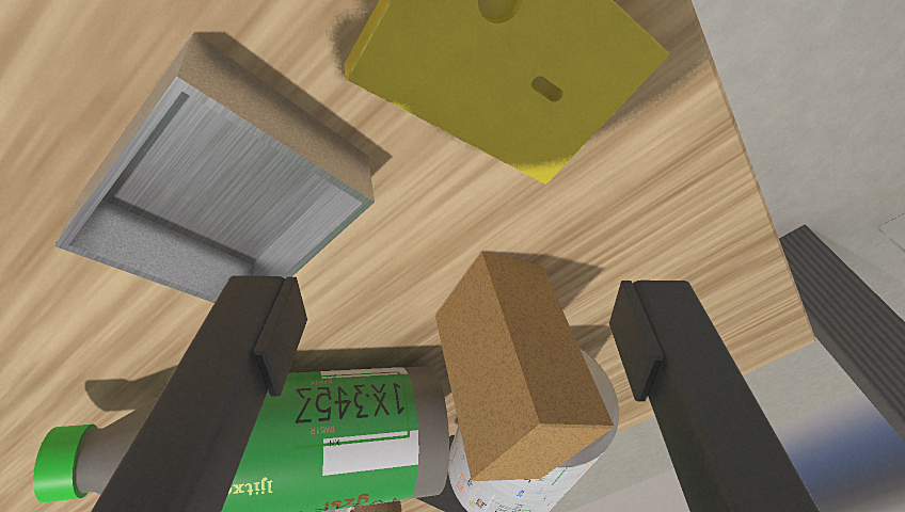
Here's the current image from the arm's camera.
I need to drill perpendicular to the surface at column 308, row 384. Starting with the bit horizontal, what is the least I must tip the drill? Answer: About 26°.
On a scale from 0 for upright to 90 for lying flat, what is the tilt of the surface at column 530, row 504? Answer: About 80°.
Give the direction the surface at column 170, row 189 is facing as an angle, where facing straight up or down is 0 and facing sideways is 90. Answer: About 0°.
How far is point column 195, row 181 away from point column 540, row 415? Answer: About 13.6 cm.
